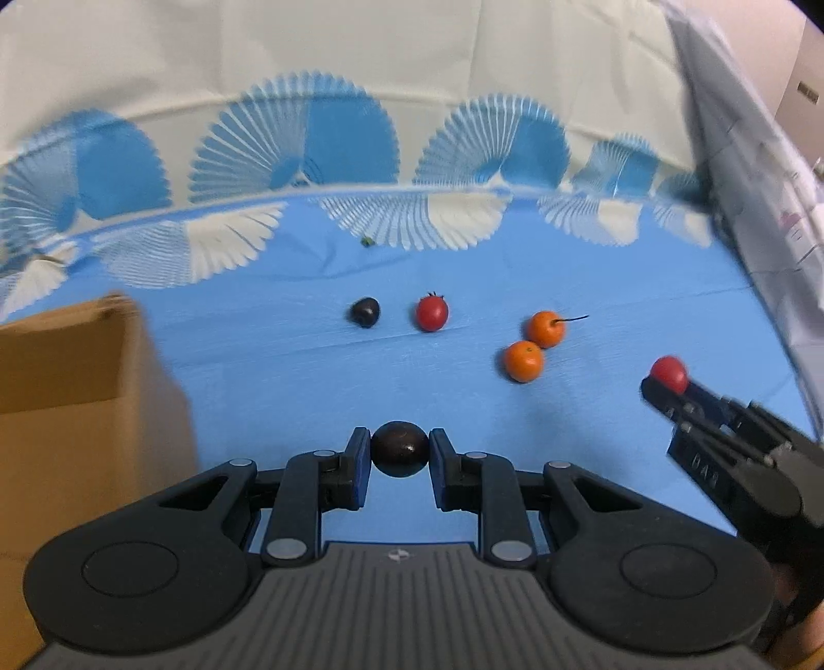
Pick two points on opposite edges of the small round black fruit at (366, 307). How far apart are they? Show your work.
Physical size ≈ 2.8 cm
Endpoints: (357, 325), (372, 298)
Size in the image = √((372 − 357)² + (325 − 298)²) = 31 px
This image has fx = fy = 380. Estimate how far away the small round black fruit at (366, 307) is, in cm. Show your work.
Distance = focal length × physical size ÷ size in the image = 380 × 2.8 ÷ 31 = 34.3 cm
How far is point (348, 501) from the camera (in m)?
0.097
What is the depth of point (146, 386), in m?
0.177
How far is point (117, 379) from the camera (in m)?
0.224
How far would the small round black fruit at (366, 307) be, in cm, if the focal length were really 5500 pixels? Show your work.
Distance = focal length × physical size ÷ size in the image = 5500 × 2.8 ÷ 31 = 496.8 cm
